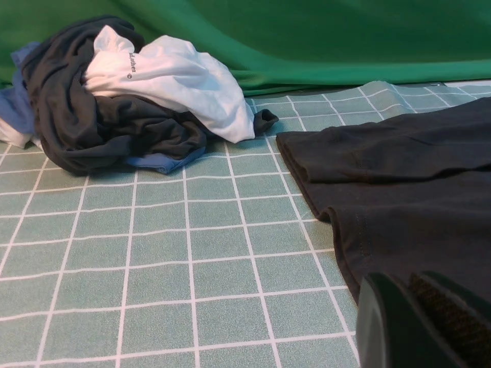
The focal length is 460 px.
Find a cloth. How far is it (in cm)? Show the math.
Position in the image: (173, 74)
Opposite edges: (94, 52), (248, 105)
Apparent size = sqrt((248 - 94)^2 + (105 - 52)^2) = 163 px
Physical size: about 17.4 cm
Depth = focal length * physical size / apparent size = 460 * 17.4 / 163 = 49.1 cm
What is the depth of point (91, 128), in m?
0.439
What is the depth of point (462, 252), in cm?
34.8
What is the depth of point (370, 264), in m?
0.344
